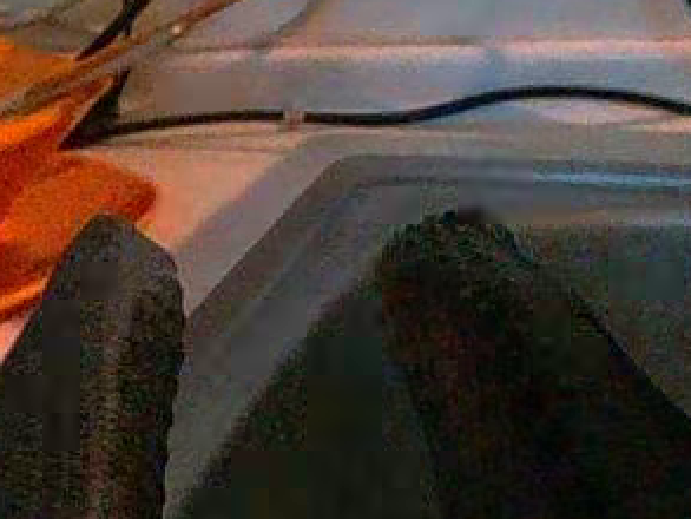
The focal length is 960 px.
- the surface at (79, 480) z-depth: 64 mm.
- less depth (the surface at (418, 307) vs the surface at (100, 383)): The surface at (100, 383).
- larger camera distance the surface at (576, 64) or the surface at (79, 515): The surface at (576, 64).
